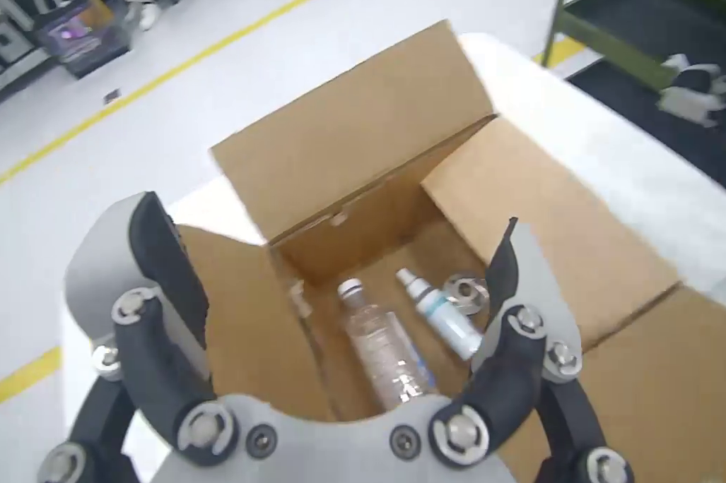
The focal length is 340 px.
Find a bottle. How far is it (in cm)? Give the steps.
Position in the image: (397, 372)
Edges: (356, 352), (403, 328)
Apparent span = √((403 − 356)² + (352 − 328)²) = 53 px
True span ≈ 6.2 cm
Depth = focal length × true span ÷ apparent span = 340 × 6.2 ÷ 53 = 39.8 cm
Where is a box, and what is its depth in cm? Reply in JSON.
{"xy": [394, 165], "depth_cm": 38.4}
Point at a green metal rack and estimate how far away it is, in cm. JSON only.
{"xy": [621, 25], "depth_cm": 84.2}
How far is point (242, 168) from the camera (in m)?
0.368
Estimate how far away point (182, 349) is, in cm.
8.2
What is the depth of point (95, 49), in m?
2.289
